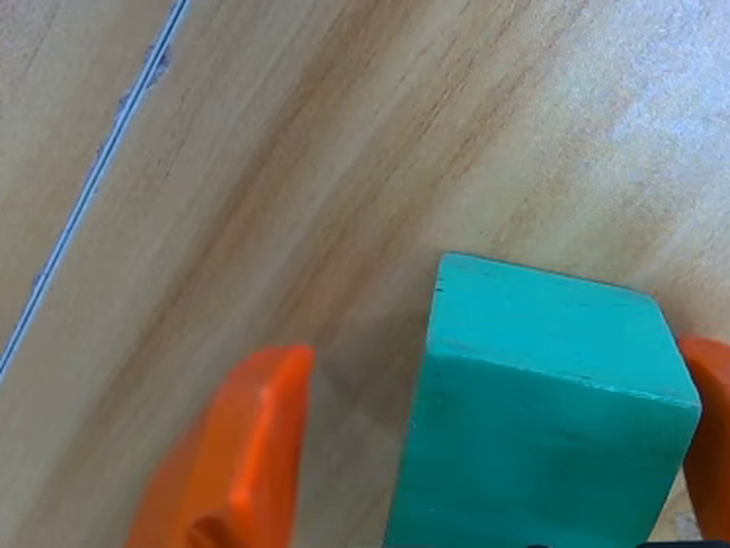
> So how far is the green cube at pixel [539, 431] from point [241, 155] in cm? No need to be exact. Number only.
7
> Is the camera more than 17 centimeters away from the green cube at pixel [539, 431]? Write 1 for yes and 0 for no.
0
> In terms of depth, which comes first from the camera: point [38, 459] or point [209, 147]?
point [209, 147]
> Which sits closer to the camera, point [719, 480] or point [449, 108], in this frame?
point [719, 480]
> For this image, is point [241, 155] less than 9 centimeters away from the camera? Write 1 for yes and 0 for no.
0
> Depth of point [8, 119] from the viewer in cm? No need to be exact. Number only.
15
> Please give distance of point [38, 459] from point [209, 147]. Give it in cm. No need to be exact. Number only.
9
> Could you estimate how far point [717, 143] is from the camera in cm? No need to be exact. Number only.
13
